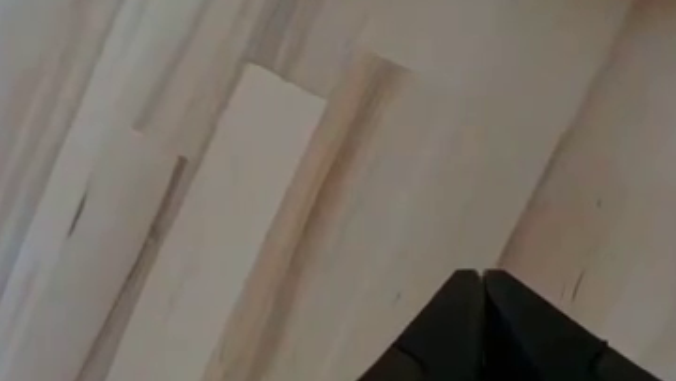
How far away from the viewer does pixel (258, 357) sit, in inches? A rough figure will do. around 11 inches
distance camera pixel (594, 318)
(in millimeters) around 218 millimeters
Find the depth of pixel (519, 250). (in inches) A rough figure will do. around 9 inches
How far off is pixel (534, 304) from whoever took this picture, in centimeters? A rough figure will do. around 9 centimeters
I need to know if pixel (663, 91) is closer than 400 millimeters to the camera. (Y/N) Y
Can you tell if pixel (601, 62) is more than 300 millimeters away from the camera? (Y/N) N
